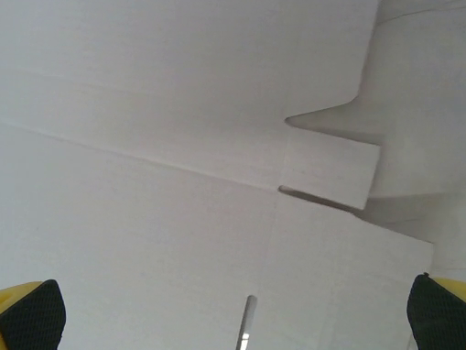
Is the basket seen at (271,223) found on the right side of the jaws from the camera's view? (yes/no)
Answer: I can't tell, because I don't see any basket.
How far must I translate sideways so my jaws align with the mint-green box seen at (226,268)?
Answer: This image doesn't seem to have a mint-green box in it.
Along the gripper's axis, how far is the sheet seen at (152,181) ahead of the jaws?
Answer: 2.9in
